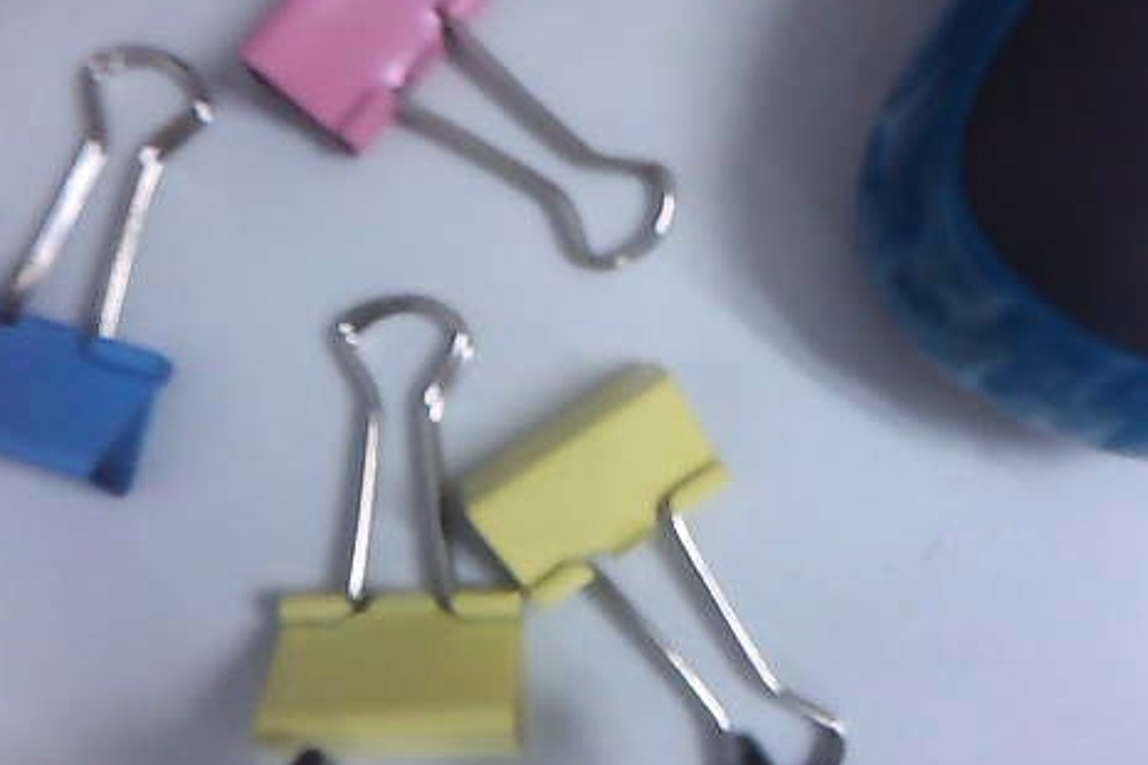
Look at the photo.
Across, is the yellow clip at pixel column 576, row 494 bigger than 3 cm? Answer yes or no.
No
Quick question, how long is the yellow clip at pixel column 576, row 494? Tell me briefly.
around 2.6 cm
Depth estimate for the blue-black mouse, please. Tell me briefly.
Somewhere near 10.0 cm.
